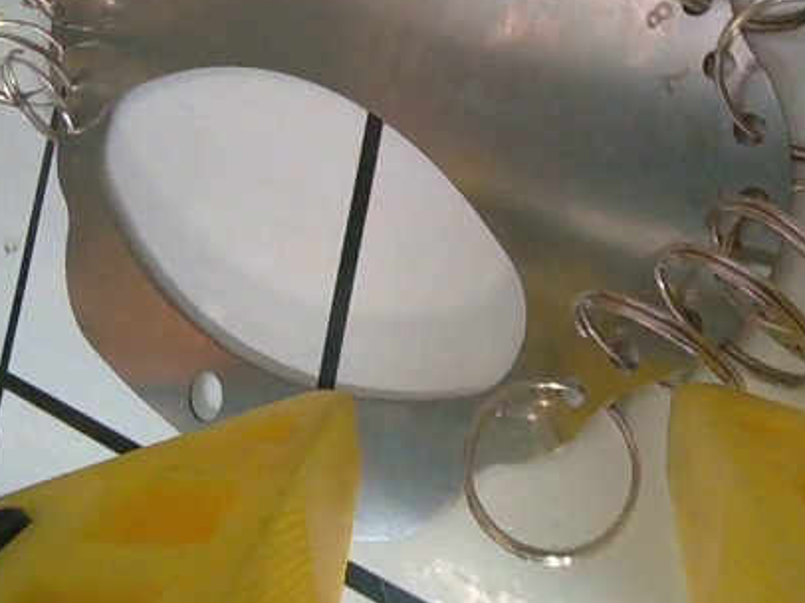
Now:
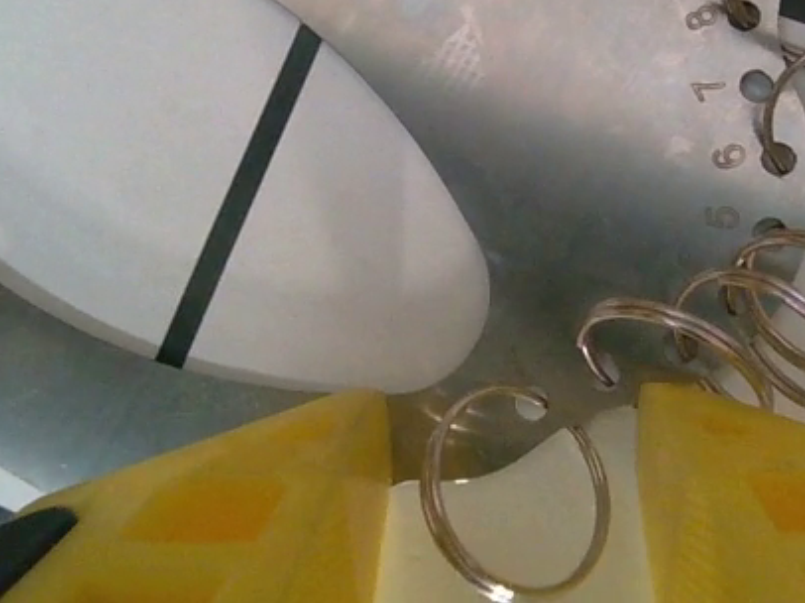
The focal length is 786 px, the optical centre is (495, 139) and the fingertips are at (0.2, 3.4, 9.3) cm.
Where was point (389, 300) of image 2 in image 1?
[455, 316]
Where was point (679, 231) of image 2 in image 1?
[668, 215]
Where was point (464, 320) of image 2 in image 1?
[511, 324]
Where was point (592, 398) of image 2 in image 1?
[620, 381]
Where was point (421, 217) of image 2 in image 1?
[466, 244]
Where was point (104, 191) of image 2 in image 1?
[272, 266]
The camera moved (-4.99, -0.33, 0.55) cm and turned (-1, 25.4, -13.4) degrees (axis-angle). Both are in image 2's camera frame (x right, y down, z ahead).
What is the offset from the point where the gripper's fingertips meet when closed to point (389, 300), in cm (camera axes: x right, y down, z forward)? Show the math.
Same point in image 1: (455, 316)
Lens distortion: small
With the camera's turn undone = (455, 316) rotated by (1, -25.4, 13.4) degrees = (28, 265)
Shift in x = 28 - 389 = -361 px
Pixels from centre = 28 - 495 = -467 px
Depth = (focal length · move right - pixels from centre · move ahead) / shift = (786 · (-4.99) - (-467) · 0.55) / (-361) = (-3922.14 - (-256.85)) / (-361) = -3665.29 / (-361) = 10.2 cm
Right of the camera = (x - centre x) · depth / focal length = (389 - 495) · 10.2 / 786 = -1.4 cm
Down from the camera = (y - centre y) · depth / focal length = (300 - 139) · 10.2 / 786 = 2.1 cm
Offset = (right, down, depth) - fingertips = (-1.4, 2.1, 10.2) - (0.2, 3.4, 9.3) = (-1.6, -1.3, 0.9) cm
Would closing now pinch that exact spot? maybe
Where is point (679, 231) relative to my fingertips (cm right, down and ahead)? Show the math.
Same point in image 1: (668, 215)
Lens distortion: small
With the camera's turn undone = (668, 215) rotated by (1, -25.4, 13.4) degrees = (296, 198)
Shift in x = 296 - 679 = -383 px
Pixels from centre = 296 - 495 = -199 px
Depth = (focal length · move right - pixels from centre · move ahead) / shift = (786 · (-4.99) - (-199) · 0.55) / (-383) = (-3922.14 - (-109.45)) / (-383) = -3812.69 / (-383) = 10.0 cm
Right of the camera = (x - centre x) · depth / focal length = (679 - 495) · 10.0 / 786 = 2.3 cm
Down from the camera = (y - centre y) · depth / focal length = (231 - 139) · 10.0 / 786 = 1.2 cm
Offset = (right, down, depth) - fingertips = (2.3, 1.2, 10.0) - (0.2, 3.4, 9.3) = (2.1, -2.2, 0.7) cm
Would closing now pinch that exact spot? no
